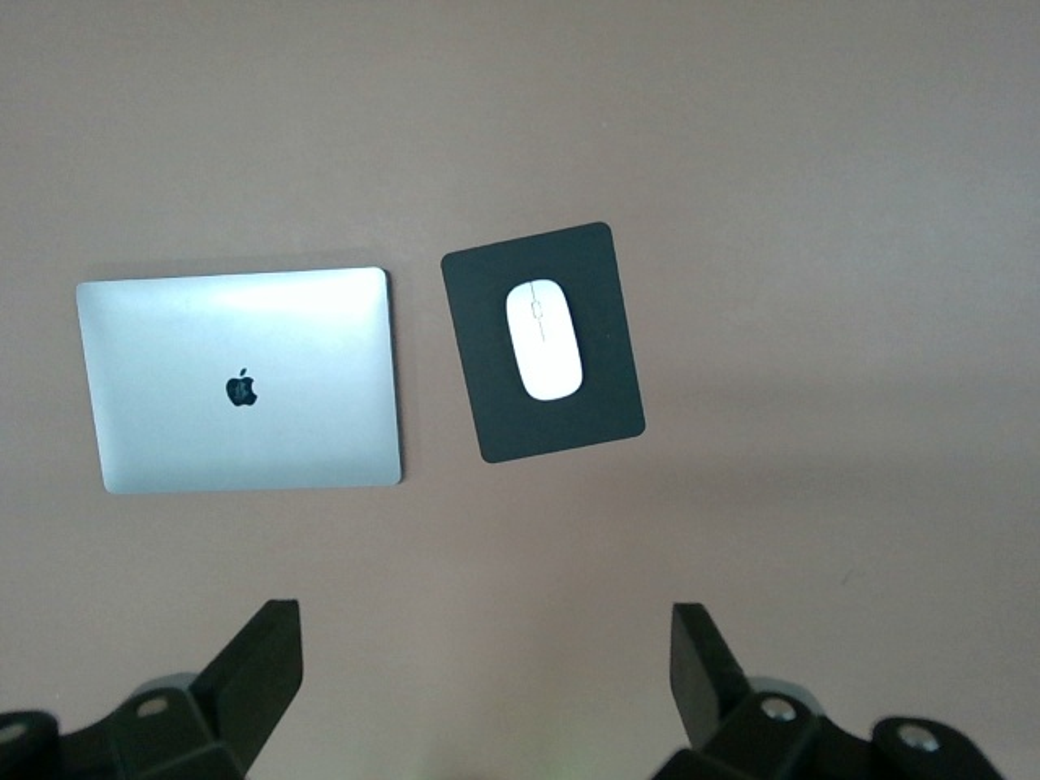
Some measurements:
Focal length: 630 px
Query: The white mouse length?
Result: Roughly 0.112 metres at its longest.
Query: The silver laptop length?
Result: Roughly 0.306 metres at its longest.
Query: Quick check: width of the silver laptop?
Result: Probably around 0.212 metres.
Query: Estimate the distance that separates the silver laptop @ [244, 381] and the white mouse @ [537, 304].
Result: It's about 0.295 metres.
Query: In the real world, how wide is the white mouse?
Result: Approximately 0.058 metres.
